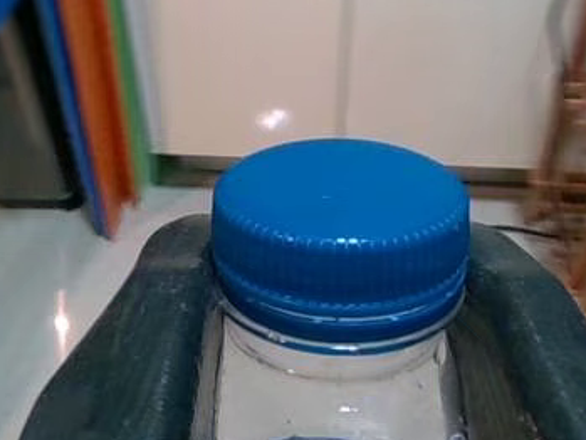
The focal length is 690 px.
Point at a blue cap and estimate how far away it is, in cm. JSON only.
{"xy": [341, 235], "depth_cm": 6.6}
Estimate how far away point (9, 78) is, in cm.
96.8
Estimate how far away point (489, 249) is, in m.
0.08
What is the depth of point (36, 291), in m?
1.00
